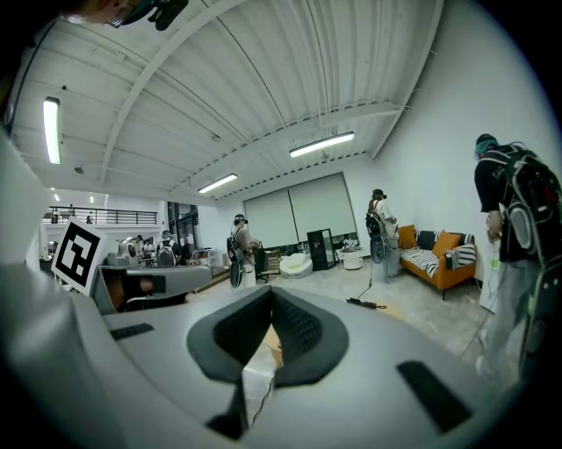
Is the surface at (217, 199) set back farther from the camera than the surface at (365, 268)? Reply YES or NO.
YES
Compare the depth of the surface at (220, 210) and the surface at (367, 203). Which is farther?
surface at (220, 210)
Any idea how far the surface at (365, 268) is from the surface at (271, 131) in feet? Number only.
11.0
